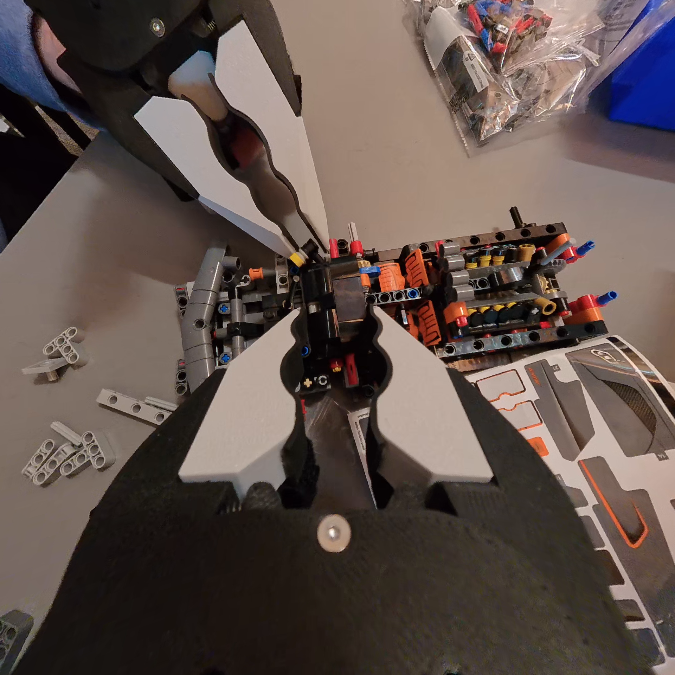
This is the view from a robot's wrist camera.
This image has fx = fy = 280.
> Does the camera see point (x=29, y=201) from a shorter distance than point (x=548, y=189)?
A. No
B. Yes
A
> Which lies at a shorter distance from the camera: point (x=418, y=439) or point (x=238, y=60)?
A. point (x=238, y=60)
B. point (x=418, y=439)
B
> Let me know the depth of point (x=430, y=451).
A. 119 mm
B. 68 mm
B
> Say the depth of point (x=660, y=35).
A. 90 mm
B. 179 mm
B
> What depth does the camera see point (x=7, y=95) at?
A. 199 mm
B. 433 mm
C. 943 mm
B
